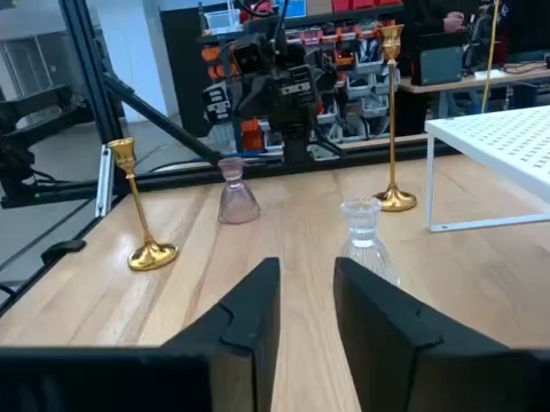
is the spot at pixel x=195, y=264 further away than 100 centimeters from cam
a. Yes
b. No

b

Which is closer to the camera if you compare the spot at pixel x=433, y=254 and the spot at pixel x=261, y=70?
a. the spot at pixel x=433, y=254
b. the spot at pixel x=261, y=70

a

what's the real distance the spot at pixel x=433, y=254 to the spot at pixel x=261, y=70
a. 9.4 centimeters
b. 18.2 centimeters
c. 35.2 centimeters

c

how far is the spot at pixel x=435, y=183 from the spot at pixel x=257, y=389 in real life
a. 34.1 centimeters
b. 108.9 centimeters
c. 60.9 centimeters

c

